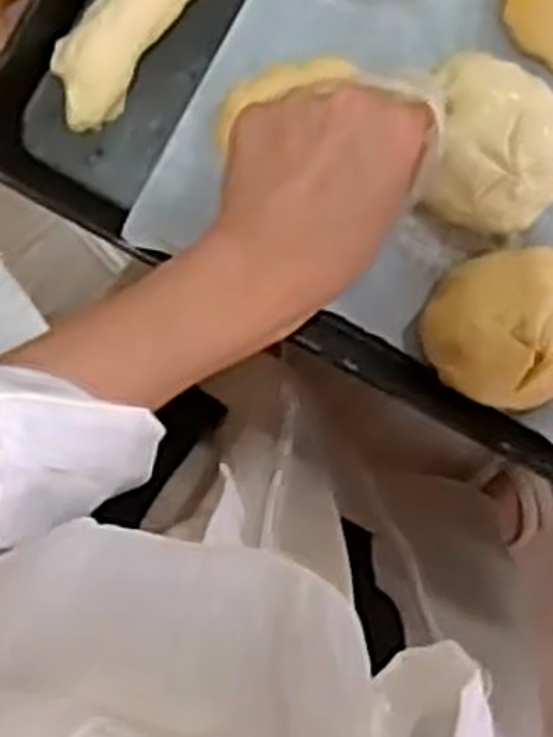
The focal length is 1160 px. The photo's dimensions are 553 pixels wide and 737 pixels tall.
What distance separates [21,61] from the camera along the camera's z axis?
1.713 feet

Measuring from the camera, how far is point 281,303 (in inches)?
17.59

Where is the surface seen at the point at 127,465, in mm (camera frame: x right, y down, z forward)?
(-51, 33, 421)

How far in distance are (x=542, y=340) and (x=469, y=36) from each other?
15.0 centimetres

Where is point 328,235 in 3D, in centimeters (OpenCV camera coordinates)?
(2.1, -5.2, 45.0)

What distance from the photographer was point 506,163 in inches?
20.20

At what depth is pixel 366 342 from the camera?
1.843 ft

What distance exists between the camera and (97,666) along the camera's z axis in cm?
33.2

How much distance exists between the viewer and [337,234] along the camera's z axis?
1.484ft

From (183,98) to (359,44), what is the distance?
0.09 meters

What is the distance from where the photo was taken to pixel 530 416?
0.56 m

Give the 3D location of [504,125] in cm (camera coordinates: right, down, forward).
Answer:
(10.2, -10.9, 50.9)

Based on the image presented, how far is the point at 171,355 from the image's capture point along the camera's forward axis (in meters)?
0.43

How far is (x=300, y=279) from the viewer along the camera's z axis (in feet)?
1.47

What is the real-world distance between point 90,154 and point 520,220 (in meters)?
0.20
